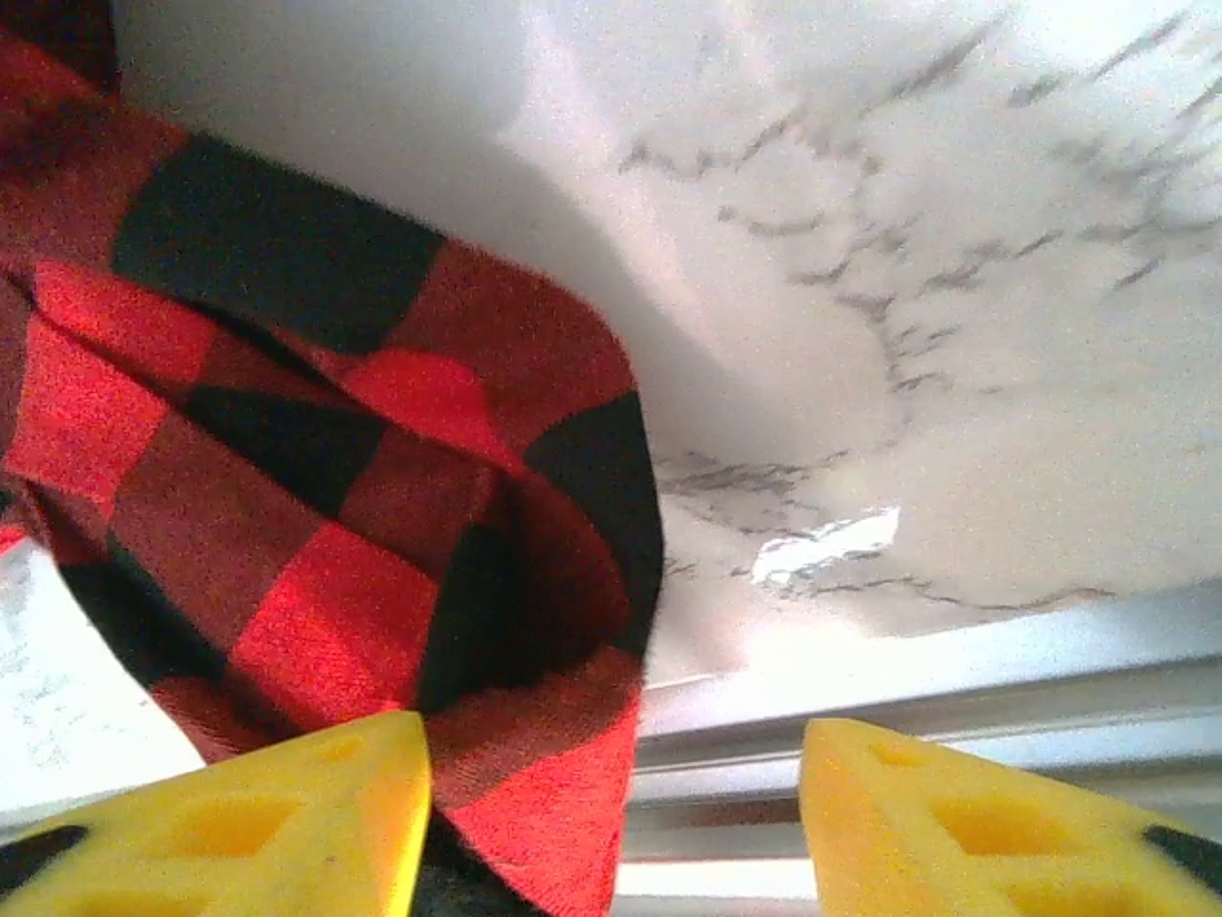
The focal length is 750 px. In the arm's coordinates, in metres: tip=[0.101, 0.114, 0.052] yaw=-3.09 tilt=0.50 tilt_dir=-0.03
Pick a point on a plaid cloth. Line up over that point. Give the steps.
Plaid cloth: at (325, 457)
Spot straight below the gripper: (740, 590)
Offset right in the image ~ -0.079 m
Offset up in the image ~ 0.015 m
Image right, in the arm's axes = (cos(yaw), sin(yaw)) = (cos(-3.09), sin(-3.09)) = (-0.999, -0.052)
Image up, in the arm's axes = (-sin(yaw), cos(yaw)) = (0.052, -0.999)
Move = offset right * image right + offset up * image up = -0.079 * (-0.999, -0.052) + 0.015 * (0.052, -0.999) = (0.080, -0.011) m
Target = tip + move = (0.101, 0.114) + (0.080, -0.011) = (0.181, 0.103) m
Length of the move = sqrt(0.080**2 + (-0.011)**2) = 0.081 m
Lined up before the move (within 0.02 m)? 0.081 >= 0.02, so no
